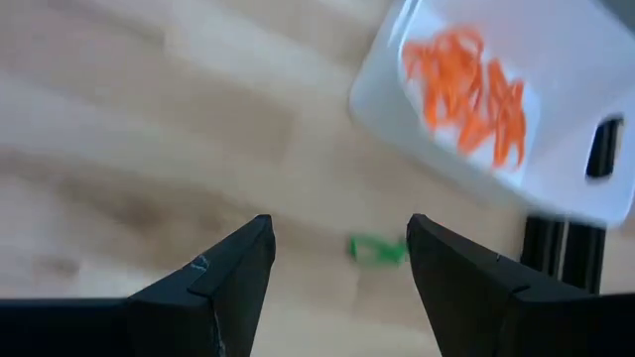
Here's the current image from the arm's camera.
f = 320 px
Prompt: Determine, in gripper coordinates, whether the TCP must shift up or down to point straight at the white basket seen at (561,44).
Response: up

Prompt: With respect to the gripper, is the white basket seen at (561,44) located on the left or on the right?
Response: right

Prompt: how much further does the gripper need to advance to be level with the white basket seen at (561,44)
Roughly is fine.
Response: 18 centimetres

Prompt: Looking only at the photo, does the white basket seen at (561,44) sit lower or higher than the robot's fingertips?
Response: higher

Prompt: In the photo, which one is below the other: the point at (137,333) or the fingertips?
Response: the point at (137,333)

